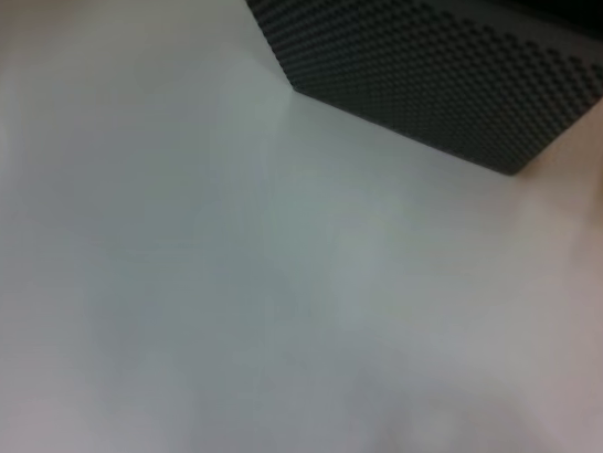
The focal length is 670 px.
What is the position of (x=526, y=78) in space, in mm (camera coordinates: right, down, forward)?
(37, -24, 112)

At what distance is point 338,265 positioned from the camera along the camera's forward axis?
0.196m

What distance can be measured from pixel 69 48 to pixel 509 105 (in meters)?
0.147

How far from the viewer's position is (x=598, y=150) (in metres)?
0.188

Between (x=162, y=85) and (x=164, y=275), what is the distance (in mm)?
59

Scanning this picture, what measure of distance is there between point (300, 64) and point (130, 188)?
0.073 meters

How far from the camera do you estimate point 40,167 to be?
21.3cm

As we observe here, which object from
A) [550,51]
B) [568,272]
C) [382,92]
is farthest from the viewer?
[568,272]

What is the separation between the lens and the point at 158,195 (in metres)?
0.206

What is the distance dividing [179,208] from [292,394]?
0.214ft

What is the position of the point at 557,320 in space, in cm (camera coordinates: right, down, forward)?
(7.0, 2.6, 18.6)

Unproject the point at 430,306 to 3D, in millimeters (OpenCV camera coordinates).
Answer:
(37, 23, 191)

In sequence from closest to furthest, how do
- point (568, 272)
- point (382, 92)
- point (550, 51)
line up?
1. point (550, 51)
2. point (382, 92)
3. point (568, 272)

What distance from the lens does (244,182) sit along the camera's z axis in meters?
0.202

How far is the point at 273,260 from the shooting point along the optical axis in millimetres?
199

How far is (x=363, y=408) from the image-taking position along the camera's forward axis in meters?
0.191

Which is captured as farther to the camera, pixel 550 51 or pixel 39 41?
pixel 39 41

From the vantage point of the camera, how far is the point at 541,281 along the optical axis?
187 millimetres

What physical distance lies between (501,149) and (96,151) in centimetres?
12.3

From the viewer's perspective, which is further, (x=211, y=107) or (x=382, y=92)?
(x=211, y=107)

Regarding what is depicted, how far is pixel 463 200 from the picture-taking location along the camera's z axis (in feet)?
0.631

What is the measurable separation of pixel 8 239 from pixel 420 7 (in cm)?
16.1
